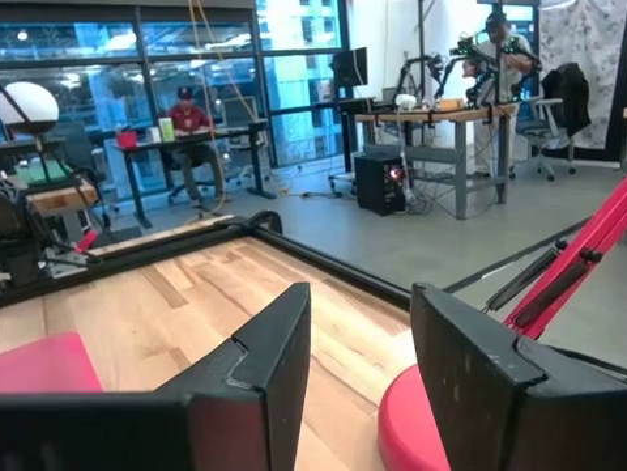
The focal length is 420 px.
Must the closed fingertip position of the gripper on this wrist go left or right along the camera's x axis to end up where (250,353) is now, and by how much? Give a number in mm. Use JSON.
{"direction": "left", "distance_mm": 25}

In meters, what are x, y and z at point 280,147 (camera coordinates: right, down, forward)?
(-0.366, -0.980, 4.751)

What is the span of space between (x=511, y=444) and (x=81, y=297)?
27.54 inches

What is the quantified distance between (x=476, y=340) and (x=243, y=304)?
51.1cm

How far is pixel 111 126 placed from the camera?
13.728 feet

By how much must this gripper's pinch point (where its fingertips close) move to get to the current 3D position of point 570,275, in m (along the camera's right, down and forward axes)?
(0.156, 0.008, 0.166)

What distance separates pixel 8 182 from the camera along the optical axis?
24.07 inches

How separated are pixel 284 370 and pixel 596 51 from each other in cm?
471.8

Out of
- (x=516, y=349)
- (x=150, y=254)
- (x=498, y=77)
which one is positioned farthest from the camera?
(x=498, y=77)

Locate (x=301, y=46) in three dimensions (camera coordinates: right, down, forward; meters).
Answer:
(-0.133, -2.069, 4.656)

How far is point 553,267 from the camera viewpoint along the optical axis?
0.284 metres

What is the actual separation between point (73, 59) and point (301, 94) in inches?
86.99

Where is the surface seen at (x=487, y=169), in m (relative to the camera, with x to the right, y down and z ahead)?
(1.522, -0.574, 3.644)

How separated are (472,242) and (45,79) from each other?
3.960 metres

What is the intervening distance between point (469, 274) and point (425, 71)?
1765mm

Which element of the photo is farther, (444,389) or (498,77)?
(498,77)

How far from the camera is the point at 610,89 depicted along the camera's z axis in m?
3.669

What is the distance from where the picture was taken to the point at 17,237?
61.8cm

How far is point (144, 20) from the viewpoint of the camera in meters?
4.074

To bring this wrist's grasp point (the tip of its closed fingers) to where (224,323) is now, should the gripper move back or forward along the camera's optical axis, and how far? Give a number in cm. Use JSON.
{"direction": "forward", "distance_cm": 40.4}

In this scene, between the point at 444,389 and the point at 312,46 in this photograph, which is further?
the point at 312,46

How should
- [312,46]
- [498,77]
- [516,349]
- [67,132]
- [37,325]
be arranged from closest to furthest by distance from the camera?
1. [516,349]
2. [37,325]
3. [498,77]
4. [67,132]
5. [312,46]

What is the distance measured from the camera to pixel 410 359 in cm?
40.4

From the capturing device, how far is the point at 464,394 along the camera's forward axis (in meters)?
0.079

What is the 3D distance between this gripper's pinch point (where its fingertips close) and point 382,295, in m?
0.437

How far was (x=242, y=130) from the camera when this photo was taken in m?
4.185

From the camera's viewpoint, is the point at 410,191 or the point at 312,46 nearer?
the point at 410,191
